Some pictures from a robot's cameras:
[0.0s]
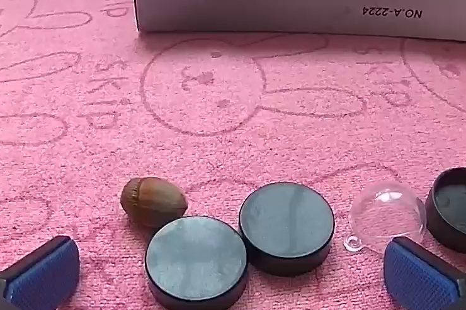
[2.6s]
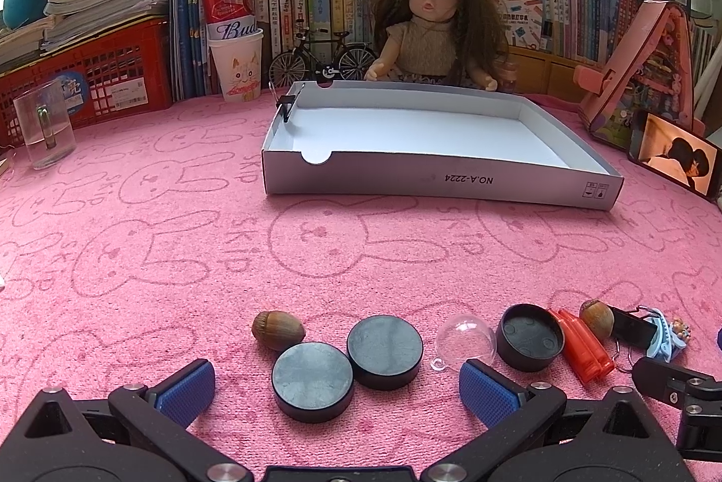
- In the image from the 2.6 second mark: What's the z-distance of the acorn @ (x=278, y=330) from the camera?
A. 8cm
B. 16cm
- B
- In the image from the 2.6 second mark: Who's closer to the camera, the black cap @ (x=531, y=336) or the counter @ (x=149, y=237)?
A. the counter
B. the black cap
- B
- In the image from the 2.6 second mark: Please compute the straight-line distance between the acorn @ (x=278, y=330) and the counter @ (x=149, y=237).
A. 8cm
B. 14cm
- B
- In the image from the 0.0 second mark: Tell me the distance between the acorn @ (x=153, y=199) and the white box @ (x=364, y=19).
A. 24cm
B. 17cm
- B
